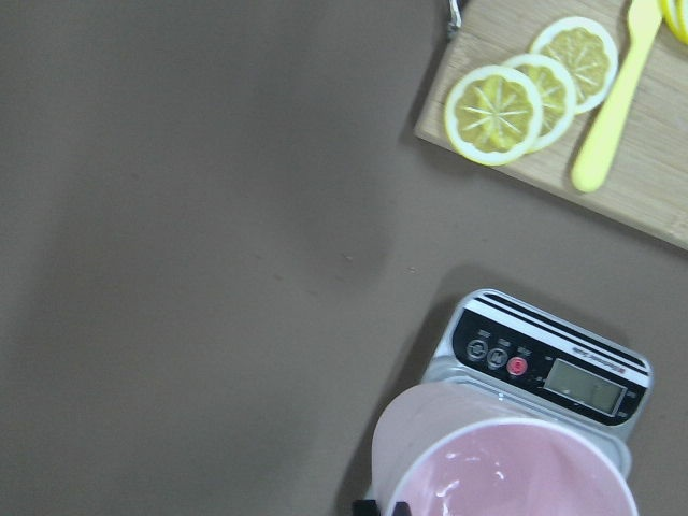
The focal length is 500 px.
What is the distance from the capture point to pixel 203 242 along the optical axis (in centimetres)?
31.0

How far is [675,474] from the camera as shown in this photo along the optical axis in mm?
362

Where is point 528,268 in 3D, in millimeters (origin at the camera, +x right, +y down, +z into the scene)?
(122, 5, 333)

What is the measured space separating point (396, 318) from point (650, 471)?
0.222 meters

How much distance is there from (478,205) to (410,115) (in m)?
0.073

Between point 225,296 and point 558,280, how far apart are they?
0.220 meters

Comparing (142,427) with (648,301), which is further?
(648,301)

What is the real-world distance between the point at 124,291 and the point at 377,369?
0.167 metres

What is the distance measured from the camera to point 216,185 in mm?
307

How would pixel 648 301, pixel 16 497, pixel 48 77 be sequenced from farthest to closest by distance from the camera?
pixel 648 301
pixel 16 497
pixel 48 77

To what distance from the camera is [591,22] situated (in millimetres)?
300

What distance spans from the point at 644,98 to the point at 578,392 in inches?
7.53

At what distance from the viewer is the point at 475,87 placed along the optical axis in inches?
11.48

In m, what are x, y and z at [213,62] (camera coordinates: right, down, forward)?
(-0.079, -0.119, 0.300)

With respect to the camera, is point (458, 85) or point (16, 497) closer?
point (458, 85)

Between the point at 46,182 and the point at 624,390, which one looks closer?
the point at 46,182

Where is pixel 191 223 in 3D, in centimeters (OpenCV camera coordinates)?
(-9.4, -2.3, 30.8)

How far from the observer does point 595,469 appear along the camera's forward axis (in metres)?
0.190

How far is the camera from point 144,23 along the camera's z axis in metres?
0.293

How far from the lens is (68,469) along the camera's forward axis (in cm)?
31.5

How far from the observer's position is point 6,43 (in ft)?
0.940

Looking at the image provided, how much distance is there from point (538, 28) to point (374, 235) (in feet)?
0.517

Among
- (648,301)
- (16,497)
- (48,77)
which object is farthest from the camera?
(648,301)
